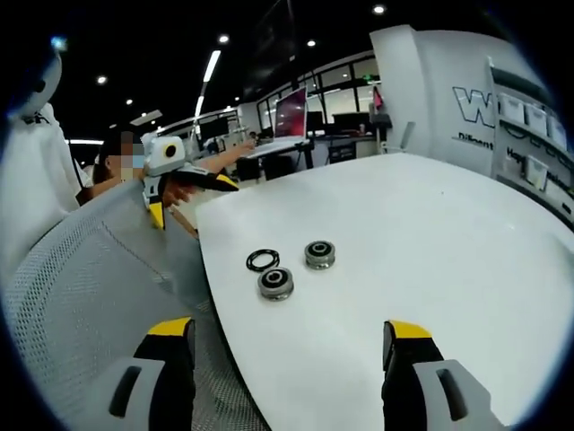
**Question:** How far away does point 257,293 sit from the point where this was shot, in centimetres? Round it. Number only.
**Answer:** 22

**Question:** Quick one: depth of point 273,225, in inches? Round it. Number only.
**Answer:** 14

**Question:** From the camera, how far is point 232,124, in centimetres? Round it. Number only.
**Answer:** 381

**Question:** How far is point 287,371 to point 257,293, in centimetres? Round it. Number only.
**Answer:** 11

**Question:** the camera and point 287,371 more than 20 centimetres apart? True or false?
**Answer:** False

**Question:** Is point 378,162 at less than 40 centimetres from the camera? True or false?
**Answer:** False

